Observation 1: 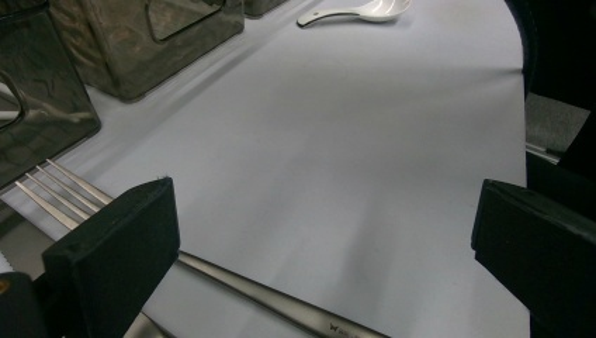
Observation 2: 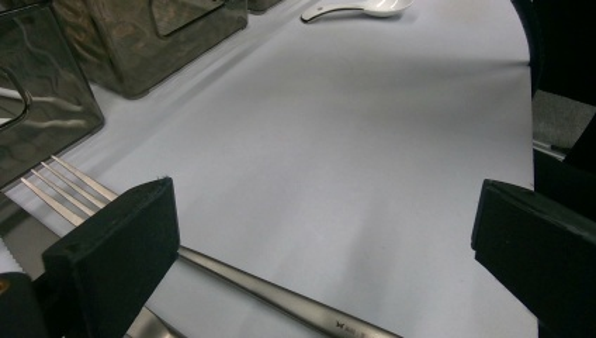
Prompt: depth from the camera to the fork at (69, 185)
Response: 7 inches

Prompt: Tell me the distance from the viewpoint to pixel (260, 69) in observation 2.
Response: 10 inches

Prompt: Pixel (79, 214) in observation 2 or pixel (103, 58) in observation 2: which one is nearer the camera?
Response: Pixel (79, 214) in observation 2

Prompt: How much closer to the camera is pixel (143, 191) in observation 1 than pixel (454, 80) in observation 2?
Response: 8 inches

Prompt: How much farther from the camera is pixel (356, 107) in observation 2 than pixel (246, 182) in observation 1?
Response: 2 inches

